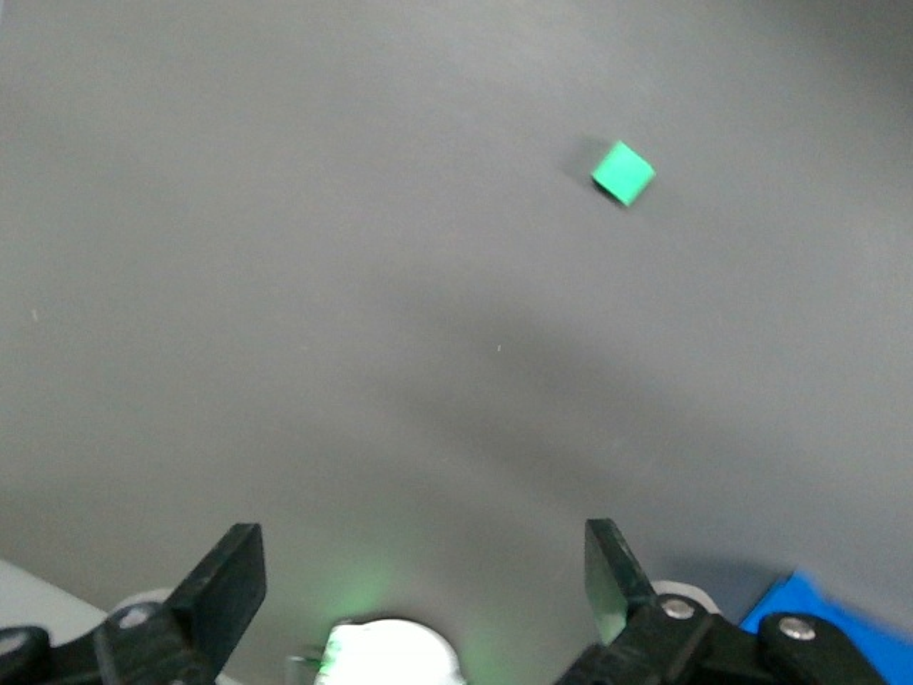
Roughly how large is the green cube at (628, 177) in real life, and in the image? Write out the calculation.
True size ≈ 4.4 cm
Opposite edges: (604, 158), (643, 190)
Size in pixels = sqrt((643 - 604)^2 + (190 - 158)^2) = 50 px
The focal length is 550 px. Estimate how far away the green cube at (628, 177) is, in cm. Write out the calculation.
Depth = focal length * true size / size in pixels = 550 * 4.4 / 50 = 48.4 cm
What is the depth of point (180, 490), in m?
0.669
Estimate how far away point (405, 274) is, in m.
0.546
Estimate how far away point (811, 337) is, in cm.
51.1
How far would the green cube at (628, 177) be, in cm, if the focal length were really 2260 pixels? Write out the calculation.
Depth = focal length * true size / size in pixels = 2260 * 4.4 / 50 = 198.9 cm
